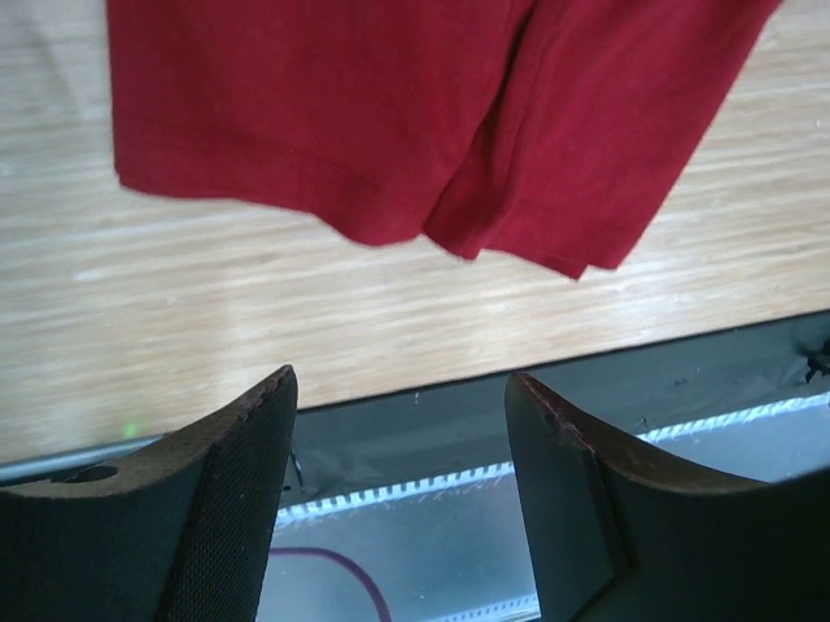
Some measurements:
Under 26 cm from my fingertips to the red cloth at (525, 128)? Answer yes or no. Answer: yes
